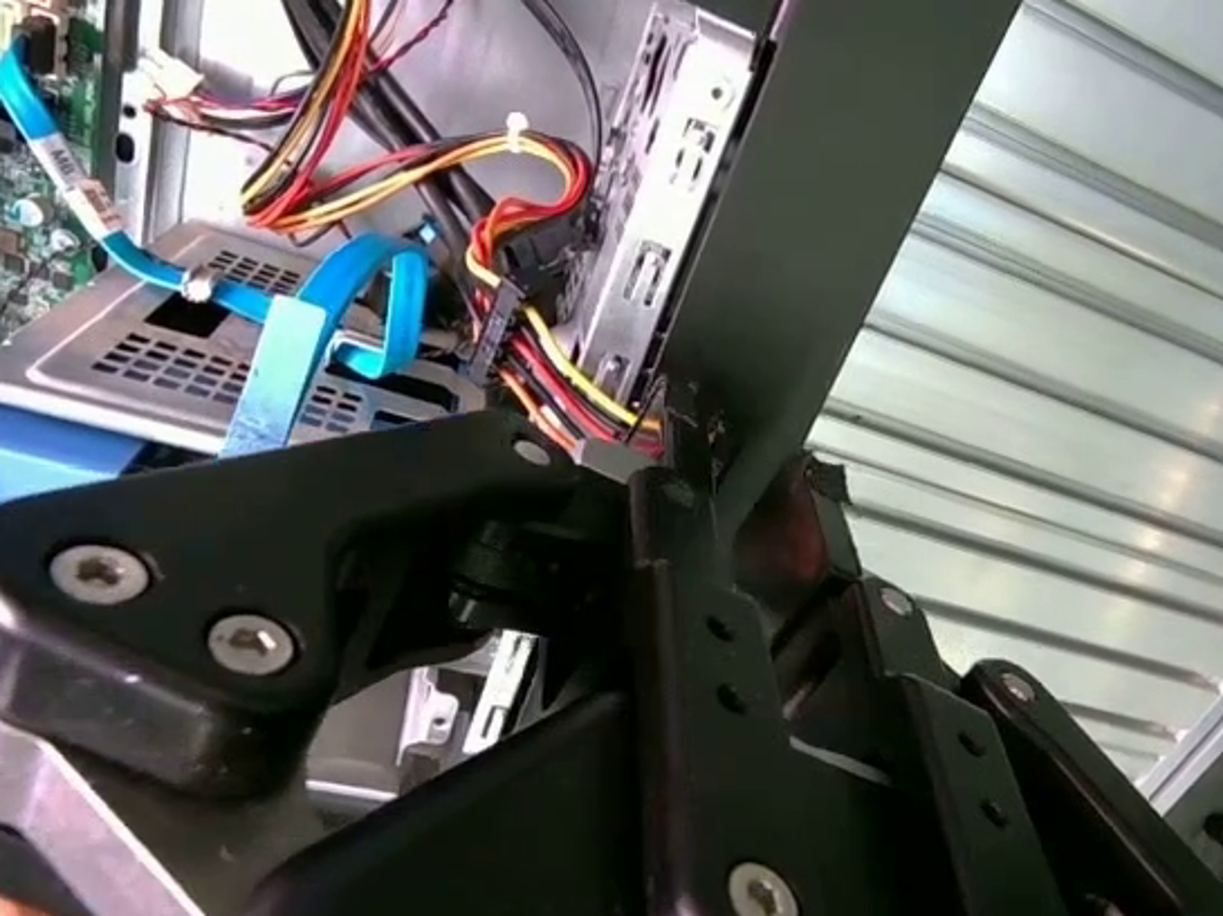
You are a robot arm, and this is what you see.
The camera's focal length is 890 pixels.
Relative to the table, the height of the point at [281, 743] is 0.280 m.
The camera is 0.333 m above the table.
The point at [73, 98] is 0.019 m above the table.
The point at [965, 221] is 0.000 m above the table.
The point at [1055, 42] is 0.000 m above the table.
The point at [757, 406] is 0.172 m above the table.
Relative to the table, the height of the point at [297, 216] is 0.064 m.
